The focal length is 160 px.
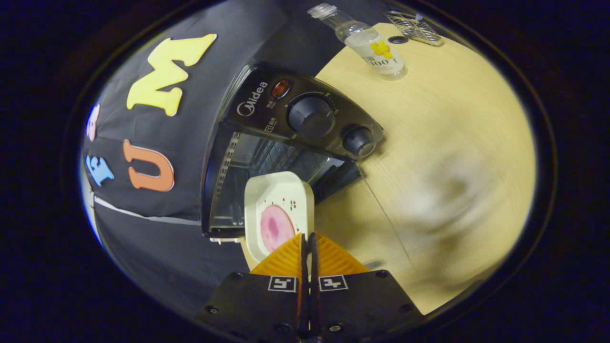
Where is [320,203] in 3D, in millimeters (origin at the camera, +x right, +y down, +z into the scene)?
(24, 56, 266)

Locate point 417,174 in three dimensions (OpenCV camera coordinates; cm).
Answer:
(13.4, -0.1, 15.0)

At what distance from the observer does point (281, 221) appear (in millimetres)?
172

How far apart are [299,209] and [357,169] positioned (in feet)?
0.315

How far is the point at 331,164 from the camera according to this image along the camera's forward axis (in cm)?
20.9

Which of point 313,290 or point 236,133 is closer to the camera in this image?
point 313,290

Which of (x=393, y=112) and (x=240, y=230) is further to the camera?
(x=240, y=230)

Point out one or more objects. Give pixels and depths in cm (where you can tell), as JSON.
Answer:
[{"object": "oven", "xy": [286, 128], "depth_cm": 11.3}, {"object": "table", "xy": [452, 143]}]

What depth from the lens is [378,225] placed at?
179mm

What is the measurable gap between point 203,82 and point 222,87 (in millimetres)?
72

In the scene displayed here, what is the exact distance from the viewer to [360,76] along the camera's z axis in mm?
235

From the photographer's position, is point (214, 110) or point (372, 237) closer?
point (372, 237)

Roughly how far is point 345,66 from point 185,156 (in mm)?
637

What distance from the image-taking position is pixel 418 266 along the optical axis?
11.6 centimetres

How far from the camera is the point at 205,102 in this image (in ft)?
1.147

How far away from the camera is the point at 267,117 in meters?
0.099

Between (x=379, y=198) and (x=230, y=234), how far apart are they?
301 millimetres

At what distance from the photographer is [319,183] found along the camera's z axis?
231 millimetres
